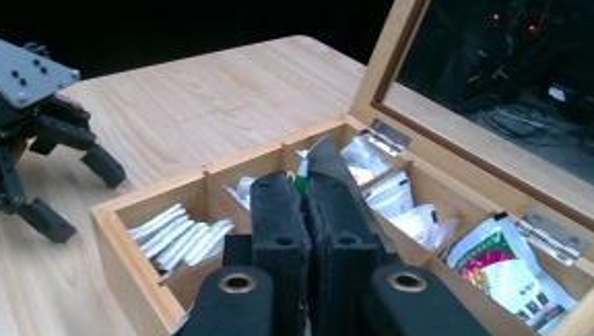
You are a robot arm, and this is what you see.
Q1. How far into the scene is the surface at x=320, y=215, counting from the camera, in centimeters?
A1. About 8.9 cm.

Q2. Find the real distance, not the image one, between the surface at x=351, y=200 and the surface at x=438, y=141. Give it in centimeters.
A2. About 27.4 cm.

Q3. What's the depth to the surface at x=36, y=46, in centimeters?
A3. 32.1 cm, roughly.

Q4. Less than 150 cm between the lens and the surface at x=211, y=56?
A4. yes

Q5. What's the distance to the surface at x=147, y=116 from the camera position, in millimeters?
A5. The surface at x=147, y=116 sits about 501 mm away.

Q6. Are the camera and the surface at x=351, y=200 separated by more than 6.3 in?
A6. no

